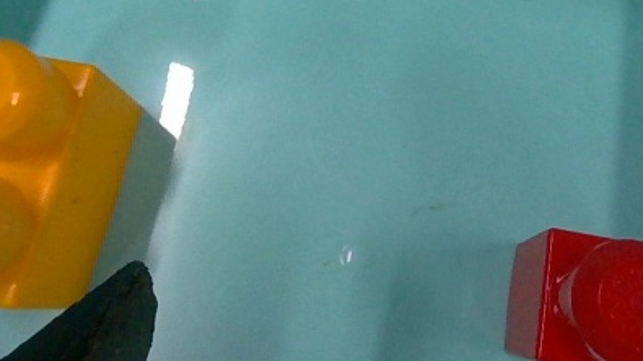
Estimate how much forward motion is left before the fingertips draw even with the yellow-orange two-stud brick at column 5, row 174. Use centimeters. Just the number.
4.6
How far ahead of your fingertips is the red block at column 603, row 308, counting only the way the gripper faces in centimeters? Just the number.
1.5
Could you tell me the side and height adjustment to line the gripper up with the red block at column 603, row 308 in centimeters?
3.7 right and 3.3 down
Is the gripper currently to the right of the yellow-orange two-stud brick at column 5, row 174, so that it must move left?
Yes.
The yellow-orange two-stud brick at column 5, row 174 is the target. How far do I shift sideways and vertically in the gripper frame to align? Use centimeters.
9.6 left and 2.4 down
